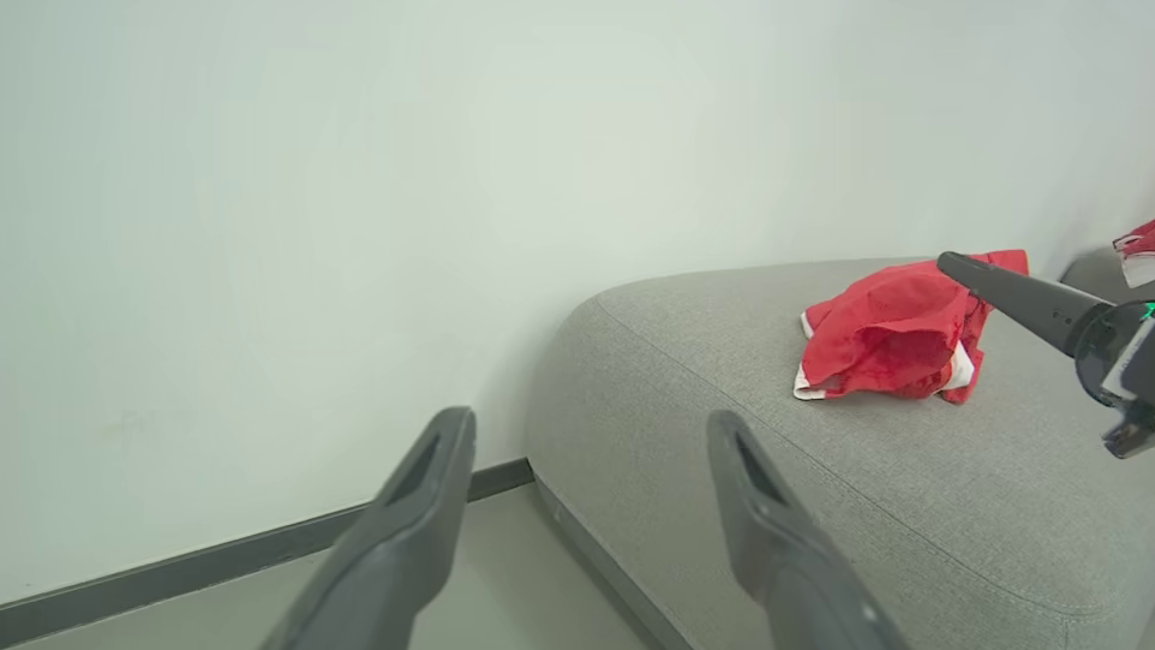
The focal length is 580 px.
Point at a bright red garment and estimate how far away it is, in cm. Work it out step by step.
Location: (889, 331)
Opposite edges: (892, 393), (896, 267)
Span in pixels = √((896 − 892)² + (393 − 267)²) = 126 px
Physical span ≈ 10.2 cm
Distance from the camera = focal length × physical span / span in pixels = 580 × 10.2 / 126 = 47.0 cm
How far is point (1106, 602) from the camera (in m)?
0.37
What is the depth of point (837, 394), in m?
0.49
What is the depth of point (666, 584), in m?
0.54
